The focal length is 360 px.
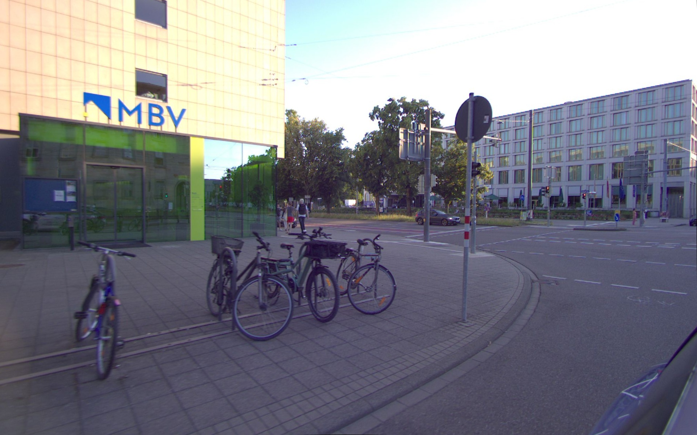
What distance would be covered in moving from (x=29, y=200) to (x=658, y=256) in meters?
19.0

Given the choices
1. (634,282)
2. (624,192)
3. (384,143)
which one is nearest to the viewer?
(634,282)

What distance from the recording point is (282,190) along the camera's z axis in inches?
3022

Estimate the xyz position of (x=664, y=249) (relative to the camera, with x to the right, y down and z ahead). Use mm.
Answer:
(11278, 1244, 12695)

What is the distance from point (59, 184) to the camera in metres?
10.8

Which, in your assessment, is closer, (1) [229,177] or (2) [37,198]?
(2) [37,198]

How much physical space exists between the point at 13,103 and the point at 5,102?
23 centimetres

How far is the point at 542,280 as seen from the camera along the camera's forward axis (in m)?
7.85

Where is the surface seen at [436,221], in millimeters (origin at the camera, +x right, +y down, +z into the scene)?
(8248, 698, 32197)

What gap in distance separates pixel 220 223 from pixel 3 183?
26.1 ft

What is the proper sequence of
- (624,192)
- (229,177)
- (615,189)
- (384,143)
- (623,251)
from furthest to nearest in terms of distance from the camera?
(615,189), (624,192), (384,143), (229,177), (623,251)

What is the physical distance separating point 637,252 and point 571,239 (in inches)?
217

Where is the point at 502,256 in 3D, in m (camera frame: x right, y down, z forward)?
(5.19, 1.34, 11.77)

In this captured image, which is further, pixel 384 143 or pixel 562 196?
pixel 562 196

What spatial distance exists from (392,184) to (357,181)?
774 centimetres

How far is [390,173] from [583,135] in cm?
4854

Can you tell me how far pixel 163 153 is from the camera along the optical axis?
1336cm

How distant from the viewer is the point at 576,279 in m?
7.74

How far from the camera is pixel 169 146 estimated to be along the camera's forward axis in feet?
43.0

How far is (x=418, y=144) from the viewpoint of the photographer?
17.9m

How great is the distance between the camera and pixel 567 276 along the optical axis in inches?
322

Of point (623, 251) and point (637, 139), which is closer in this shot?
point (623, 251)

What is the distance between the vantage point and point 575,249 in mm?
13374
